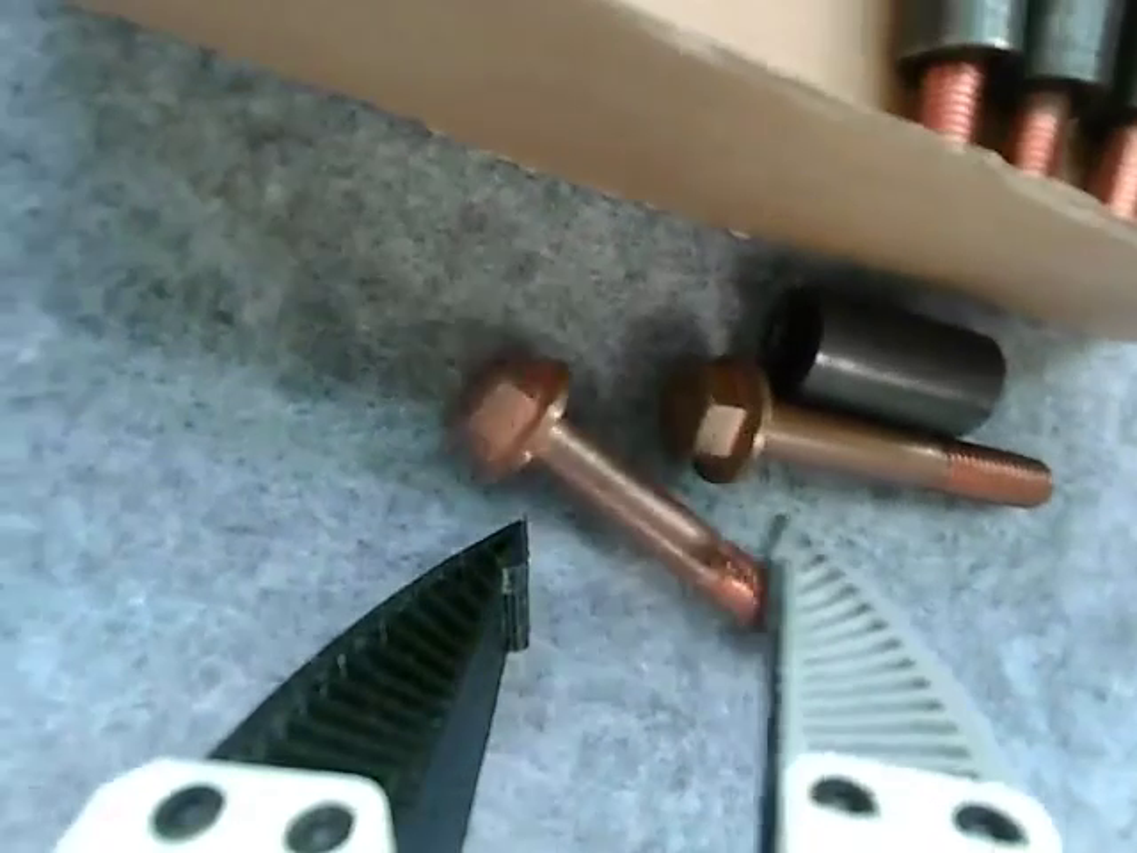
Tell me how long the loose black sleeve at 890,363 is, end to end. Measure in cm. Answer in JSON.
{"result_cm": 3.6}
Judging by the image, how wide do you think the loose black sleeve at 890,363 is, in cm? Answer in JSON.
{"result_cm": 1.7}
